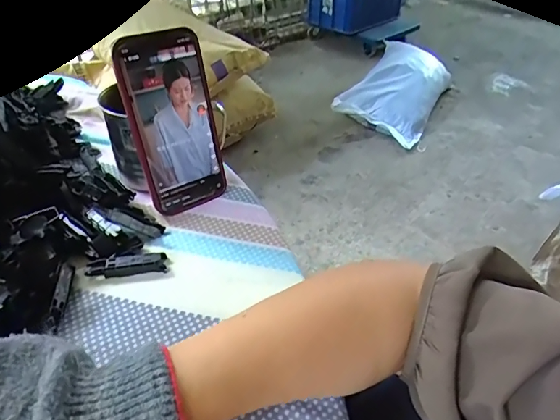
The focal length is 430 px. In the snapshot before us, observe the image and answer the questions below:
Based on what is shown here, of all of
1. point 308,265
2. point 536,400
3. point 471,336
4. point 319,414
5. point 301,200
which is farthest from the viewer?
point 301,200

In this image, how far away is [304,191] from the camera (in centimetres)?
178.6

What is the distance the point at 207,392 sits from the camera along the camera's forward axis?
0.734 feet

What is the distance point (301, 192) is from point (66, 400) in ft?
5.24

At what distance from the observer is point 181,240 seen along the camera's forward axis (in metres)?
0.39

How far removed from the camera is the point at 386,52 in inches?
107.73

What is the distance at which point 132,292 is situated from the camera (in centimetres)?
34.2

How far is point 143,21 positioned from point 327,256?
1215 mm

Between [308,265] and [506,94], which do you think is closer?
[308,265]

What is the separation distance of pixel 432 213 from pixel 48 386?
1613 mm

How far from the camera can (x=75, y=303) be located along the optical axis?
33.3 cm

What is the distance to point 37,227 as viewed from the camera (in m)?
0.34

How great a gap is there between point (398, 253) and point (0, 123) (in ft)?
4.32

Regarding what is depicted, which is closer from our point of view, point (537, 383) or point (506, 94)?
point (537, 383)

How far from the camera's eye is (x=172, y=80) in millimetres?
375

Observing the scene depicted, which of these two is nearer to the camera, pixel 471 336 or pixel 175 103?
pixel 471 336

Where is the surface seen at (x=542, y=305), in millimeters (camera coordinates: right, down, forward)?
(148, 54, 240)

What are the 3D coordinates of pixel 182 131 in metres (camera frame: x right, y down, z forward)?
(-0.091, -0.073, 0.394)

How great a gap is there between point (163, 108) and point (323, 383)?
264 mm

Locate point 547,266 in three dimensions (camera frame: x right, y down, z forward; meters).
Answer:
(0.419, 0.089, 0.666)

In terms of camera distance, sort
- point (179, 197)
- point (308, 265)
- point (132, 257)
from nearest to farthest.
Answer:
point (132, 257) → point (179, 197) → point (308, 265)

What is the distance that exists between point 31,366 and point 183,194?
224 millimetres

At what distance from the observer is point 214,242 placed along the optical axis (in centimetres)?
38.4
